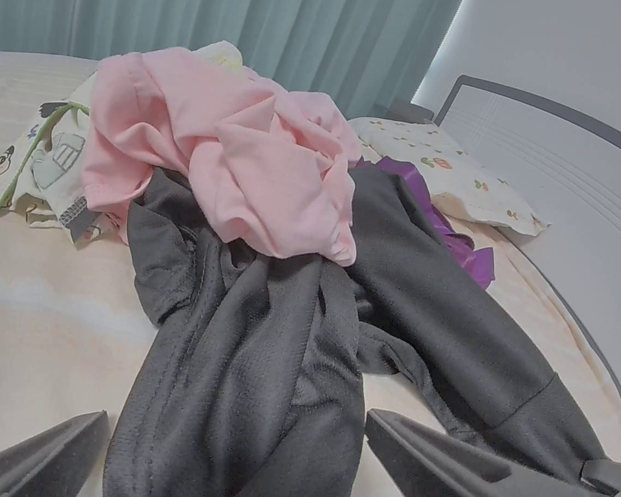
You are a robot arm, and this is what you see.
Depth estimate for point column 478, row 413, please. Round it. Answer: 0.14 meters
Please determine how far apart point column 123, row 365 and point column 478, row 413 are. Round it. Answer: 0.18 meters
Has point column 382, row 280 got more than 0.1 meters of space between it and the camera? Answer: Yes
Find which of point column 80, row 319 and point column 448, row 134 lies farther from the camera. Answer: Point column 448, row 134
